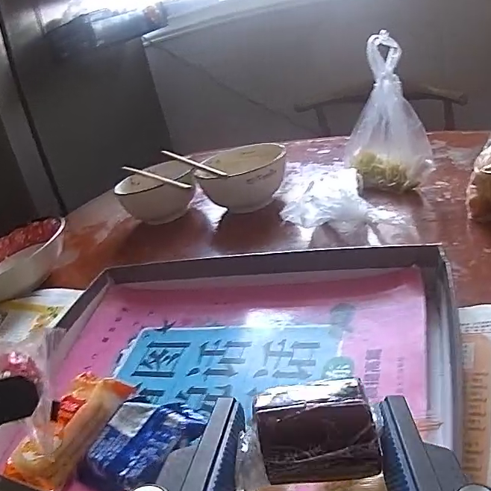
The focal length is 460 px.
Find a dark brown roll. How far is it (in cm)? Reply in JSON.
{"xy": [316, 430], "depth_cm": 10.6}
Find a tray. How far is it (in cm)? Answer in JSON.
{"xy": [398, 289], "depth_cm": 32.8}
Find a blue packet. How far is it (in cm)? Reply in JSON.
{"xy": [141, 434], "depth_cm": 23.6}
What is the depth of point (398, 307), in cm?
31.6
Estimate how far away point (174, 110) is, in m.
1.360
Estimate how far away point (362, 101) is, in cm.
123.8
